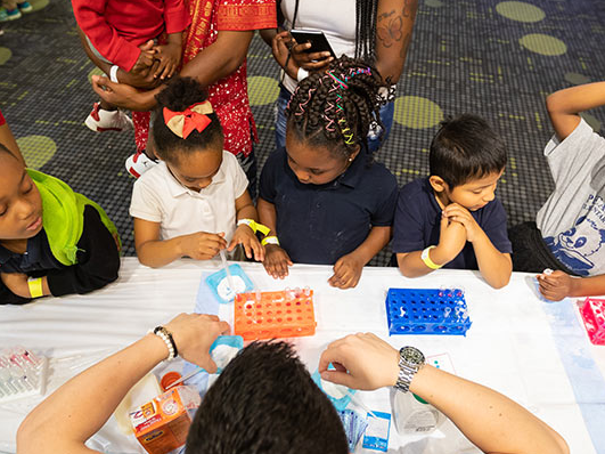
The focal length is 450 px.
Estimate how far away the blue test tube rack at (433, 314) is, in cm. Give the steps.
Edge pixels: (386, 311), (467, 312)
Actual size ≈ 20.2 cm
Apparent size = √((467 − 386)² + (312 − 311)²) = 81 px
Distance = focal length × actual size / apparent size = 450 × 20.2 / 81 = 112.2 cm
